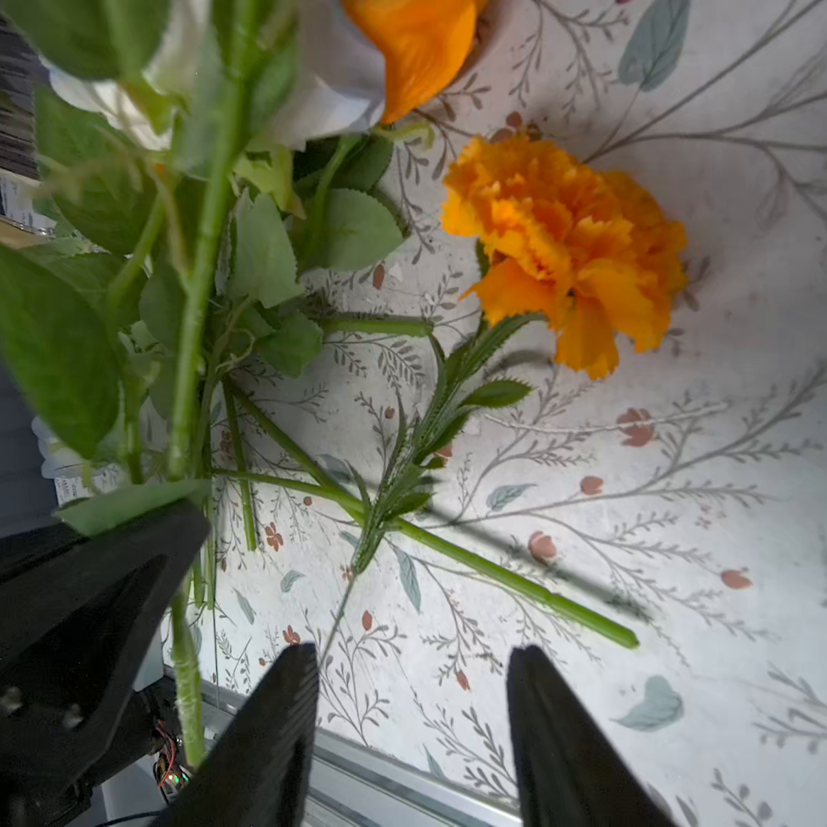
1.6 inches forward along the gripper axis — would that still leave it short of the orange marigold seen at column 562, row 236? Yes.
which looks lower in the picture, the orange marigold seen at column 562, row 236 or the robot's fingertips The robot's fingertips.
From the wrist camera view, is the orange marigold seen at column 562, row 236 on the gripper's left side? No.
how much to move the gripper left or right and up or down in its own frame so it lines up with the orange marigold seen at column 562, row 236 1.4 inches right, then 2.8 inches up.
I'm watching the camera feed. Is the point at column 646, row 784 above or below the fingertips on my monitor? Below.
